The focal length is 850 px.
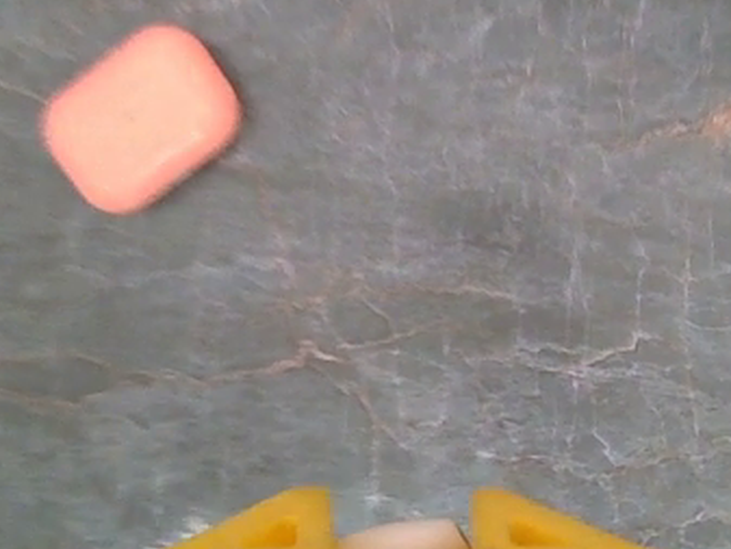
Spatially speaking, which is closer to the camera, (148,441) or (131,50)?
(131,50)

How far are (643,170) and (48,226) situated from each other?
19.8cm

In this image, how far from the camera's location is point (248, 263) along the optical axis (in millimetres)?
283

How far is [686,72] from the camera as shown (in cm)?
25.6

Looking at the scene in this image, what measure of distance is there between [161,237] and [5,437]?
89 millimetres

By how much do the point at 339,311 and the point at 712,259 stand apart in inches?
4.70

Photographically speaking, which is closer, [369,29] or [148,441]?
[369,29]

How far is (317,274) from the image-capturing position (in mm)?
280

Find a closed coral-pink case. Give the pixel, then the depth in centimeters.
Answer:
(142, 118), 26.4 centimeters

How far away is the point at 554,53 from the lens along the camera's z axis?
26.2cm

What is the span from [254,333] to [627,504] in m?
0.132

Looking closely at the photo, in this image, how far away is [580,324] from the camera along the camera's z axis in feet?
0.878

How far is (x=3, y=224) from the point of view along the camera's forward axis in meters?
0.296

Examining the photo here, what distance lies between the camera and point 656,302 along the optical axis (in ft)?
0.864

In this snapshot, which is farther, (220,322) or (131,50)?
(220,322)

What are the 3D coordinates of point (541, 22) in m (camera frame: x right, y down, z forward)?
(0.056, -0.080, 0.262)

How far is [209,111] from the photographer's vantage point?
0.263 m

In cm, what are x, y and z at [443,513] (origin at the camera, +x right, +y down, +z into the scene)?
(2.6, 7.7, 27.9)
